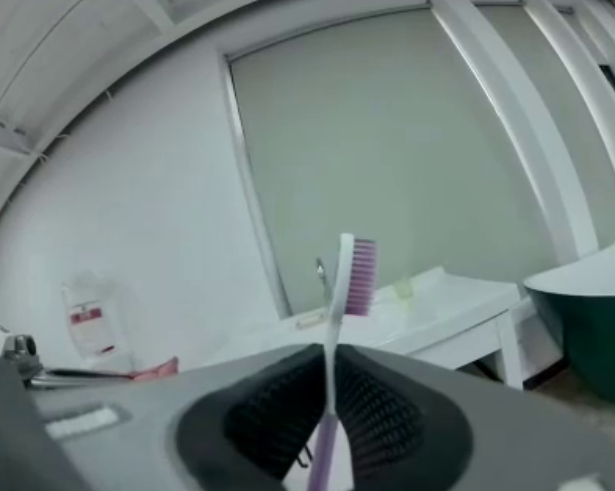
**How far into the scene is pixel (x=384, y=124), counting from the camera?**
112.6 centimetres

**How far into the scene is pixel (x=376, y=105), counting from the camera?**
113.5 centimetres

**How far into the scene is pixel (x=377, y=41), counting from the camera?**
114.1 centimetres

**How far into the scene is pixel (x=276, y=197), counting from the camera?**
119.4 centimetres

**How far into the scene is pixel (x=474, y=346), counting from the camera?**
49.8 centimetres

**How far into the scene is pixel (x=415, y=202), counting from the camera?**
109.5 centimetres

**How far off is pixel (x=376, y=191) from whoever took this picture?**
112.4 centimetres

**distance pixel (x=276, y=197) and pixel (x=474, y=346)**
104.3 centimetres

